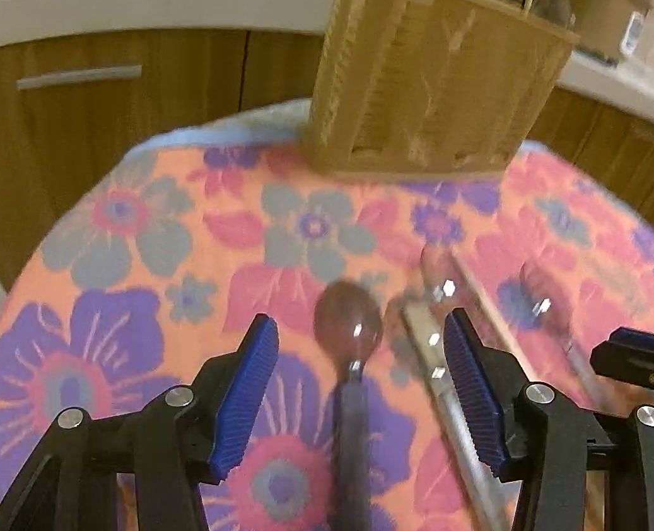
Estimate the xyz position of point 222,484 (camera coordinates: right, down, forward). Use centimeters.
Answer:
(-4.1, 8.4, 12.7)

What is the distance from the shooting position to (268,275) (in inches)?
7.80

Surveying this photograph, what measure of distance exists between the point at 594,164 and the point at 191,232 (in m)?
0.76

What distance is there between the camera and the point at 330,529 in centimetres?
12.3

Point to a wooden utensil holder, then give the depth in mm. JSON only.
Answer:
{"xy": [437, 77], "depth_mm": 218}

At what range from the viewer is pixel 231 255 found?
0.20m

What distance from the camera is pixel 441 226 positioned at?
10.00 inches

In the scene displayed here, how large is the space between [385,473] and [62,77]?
0.41 meters

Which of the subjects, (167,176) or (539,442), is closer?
(539,442)

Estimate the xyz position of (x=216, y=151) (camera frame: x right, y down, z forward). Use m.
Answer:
(-0.080, -0.079, 0.259)

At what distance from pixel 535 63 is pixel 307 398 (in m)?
0.27

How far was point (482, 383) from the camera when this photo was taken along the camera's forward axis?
86 mm

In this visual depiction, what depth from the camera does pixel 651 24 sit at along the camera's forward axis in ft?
2.66

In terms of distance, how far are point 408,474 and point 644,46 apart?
1579 mm

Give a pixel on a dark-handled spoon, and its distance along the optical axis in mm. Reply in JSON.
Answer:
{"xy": [350, 344], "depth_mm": 177}

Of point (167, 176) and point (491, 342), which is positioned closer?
point (491, 342)

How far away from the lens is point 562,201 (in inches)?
12.57

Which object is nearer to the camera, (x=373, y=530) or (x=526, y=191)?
(x=373, y=530)

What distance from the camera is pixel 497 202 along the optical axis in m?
0.29
